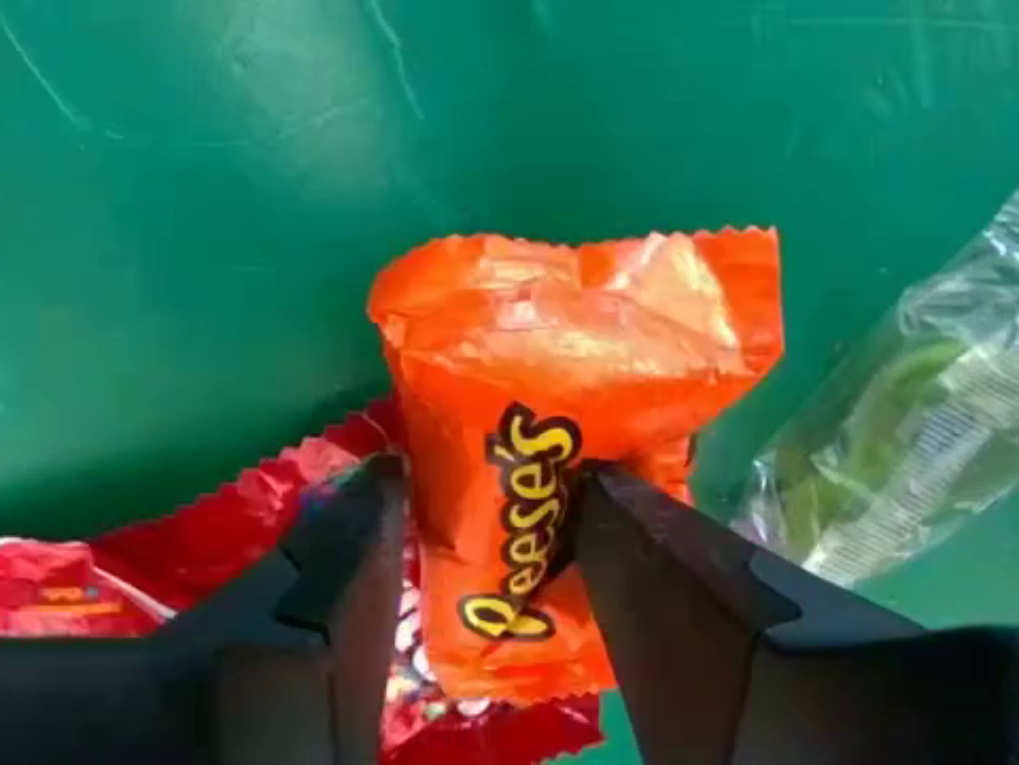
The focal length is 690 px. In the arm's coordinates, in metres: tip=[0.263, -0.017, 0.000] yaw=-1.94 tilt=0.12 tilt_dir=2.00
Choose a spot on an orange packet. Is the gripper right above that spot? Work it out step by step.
Orange packet: pixel (497, 511)
Spot straight below the gripper: (509, 499)
Error right in the picture: about -0.001 m
Error up in the picture: about 0.009 m
Picture right, in the arm's axes = (cos(yaw), sin(yaw)) = (cos(-1.94), sin(-1.94)) = (-0.361, -0.933)
Picture up, in the arm's axes = (-sin(yaw), cos(yaw)) = (0.933, -0.361)
Move = error right * picture right + error up * picture up = -0.001 * (-0.361, -0.933) + 0.009 * (0.933, -0.361) = (0.009, -0.002) m
Target = tip + move = (0.263, -0.017) + (0.009, -0.002) = (0.272, -0.019) m
Distance to move = sqrt(0.009^2 + (-0.002)^2) = 0.009 m
Lined up (within 0.02 m)? 0.009 < 0.02, so yes
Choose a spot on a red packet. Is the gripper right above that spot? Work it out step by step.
Red packet: pixel (192, 574)
Spot straight below the gripper: (509, 499)
Error right in the picture: about -0.052 m
Error up in the picture: about -0.014 m
Picture right, in the arm's axes = (cos(yaw), sin(yaw)) = (cos(-1.94), sin(-1.94)) = (-0.361, -0.933)
Picture up, in the arm's axes = (-sin(yaw), cos(yaw)) = (0.933, -0.361)
Move = error right * picture right + error up * picture up = -0.052 * (-0.361, -0.933) + (-0.014) * (0.933, -0.361) = (0.006, 0.054) m
Target = tip + move = (0.263, -0.017) + (0.006, 0.054) = (0.269, 0.037) m
Distance to move = sqrt(0.006^2 + 0.054^2) = 0.054 m
Lined up (within 0.02 m)? 0.054 >= 0.02, so no
